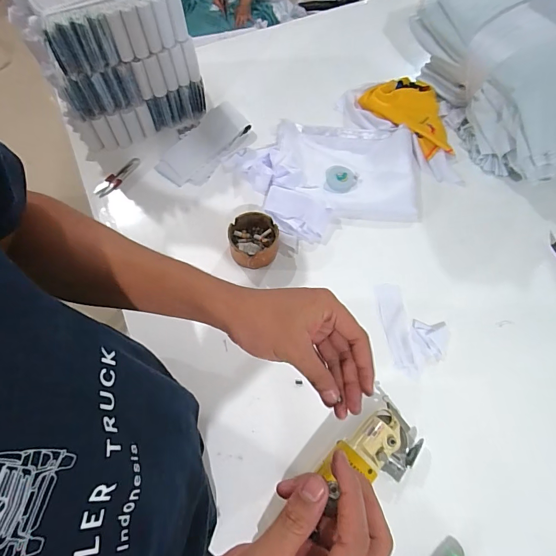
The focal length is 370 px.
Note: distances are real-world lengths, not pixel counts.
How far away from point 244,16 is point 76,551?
2.631 m

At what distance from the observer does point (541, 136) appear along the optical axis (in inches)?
23.87

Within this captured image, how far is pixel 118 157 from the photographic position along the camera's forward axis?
29.28 inches

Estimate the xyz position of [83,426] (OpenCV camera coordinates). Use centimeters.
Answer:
(-12.4, 9.5, 23.8)

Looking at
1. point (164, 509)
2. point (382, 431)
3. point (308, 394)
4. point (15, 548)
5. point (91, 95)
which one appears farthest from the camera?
point (91, 95)

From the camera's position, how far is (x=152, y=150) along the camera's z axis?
75.0 centimetres

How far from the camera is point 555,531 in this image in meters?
0.491

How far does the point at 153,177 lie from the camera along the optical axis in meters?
0.720

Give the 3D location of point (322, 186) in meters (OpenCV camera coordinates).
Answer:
(0.084, -0.173, 0.705)

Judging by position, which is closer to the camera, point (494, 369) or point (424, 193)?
point (494, 369)

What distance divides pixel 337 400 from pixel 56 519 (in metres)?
0.227

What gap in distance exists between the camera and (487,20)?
634 mm

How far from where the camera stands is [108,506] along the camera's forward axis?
0.818ft

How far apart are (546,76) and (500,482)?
611mm

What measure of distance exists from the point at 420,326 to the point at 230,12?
2410 mm

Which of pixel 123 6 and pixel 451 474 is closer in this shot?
pixel 451 474

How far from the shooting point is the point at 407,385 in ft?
1.826

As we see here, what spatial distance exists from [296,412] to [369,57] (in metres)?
0.801

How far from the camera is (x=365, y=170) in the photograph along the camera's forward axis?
71.2cm

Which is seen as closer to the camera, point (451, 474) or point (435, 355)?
point (451, 474)

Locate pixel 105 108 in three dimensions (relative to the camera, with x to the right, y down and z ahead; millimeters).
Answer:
(-313, -308, 679)

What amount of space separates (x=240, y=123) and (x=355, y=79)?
33.6 cm

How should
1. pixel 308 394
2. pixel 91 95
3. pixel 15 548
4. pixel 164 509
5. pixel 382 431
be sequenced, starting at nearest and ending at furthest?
pixel 15 548, pixel 164 509, pixel 382 431, pixel 308 394, pixel 91 95
